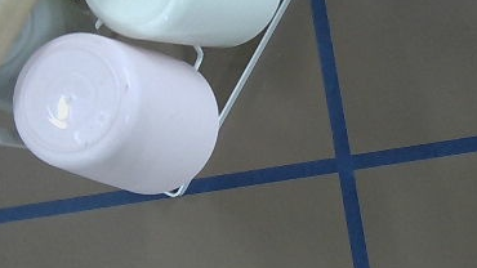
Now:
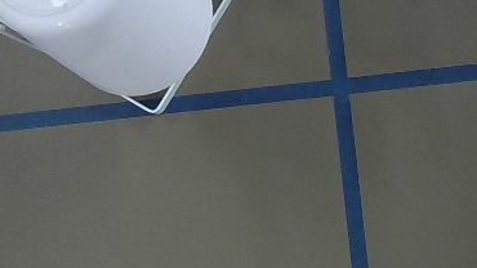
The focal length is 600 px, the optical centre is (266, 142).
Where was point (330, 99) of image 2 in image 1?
[336, 176]
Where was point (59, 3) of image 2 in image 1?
[81, 141]
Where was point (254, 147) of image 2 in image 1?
[268, 223]
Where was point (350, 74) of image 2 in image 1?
[352, 151]
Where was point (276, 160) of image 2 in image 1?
[288, 234]
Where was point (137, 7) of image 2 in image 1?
[147, 136]
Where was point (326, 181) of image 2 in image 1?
[336, 252]
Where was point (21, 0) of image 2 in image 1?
[49, 141]
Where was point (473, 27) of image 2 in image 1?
[466, 103]
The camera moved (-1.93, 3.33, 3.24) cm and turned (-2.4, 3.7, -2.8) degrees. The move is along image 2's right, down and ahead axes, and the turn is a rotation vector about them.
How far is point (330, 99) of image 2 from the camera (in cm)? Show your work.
Same point in image 1: (336, 176)
Lens distortion: small
Corrected for the turn = (336, 176) rotated by (2.4, -3.7, 2.8) degrees = (296, 153)
Shift in y = 153 - 99 = 54 px
Pixels from centre = 153 - 142 = 11 px
Depth = (focal length × move down - pixels from centre × move ahead) / shift = (600 × 3.33 - 11 × 3.24) / 54 = (1998 - 35.64) / 54 = 1962.36 / 54 = 36.3 cm
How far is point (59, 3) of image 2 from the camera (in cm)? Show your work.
Same point in image 1: (81, 141)
Lens distortion: small
Corrected for the turn = (81, 141) rotated by (2.4, -3.7, 2.8) degrees = (38, 105)
Shift in y = 105 - 3 = 102 px
Pixels from centre = 105 - 142 = -37 px
Depth = (focal length × move down - pixels from centre × move ahead) / shift = (600 × 3.33 - (-37) × 3.24) / 102 = (1998 - (-119.88)) / 102 = 2117.88 / 102 = 20.8 cm
